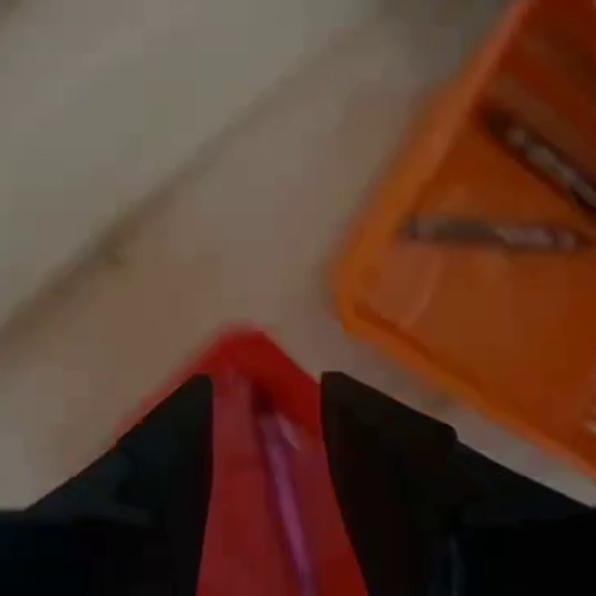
Prompt: How far left/right, up/down and in/out from the fingertips is the pink crayon @ (282, 480)?
[a] 1.0 centimeters to the right / 6.9 centimeters down / 6.0 centimeters forward [b] 1.0 centimeters to the right / 6.9 centimeters up / 6.0 centimeters forward
Response: [a]

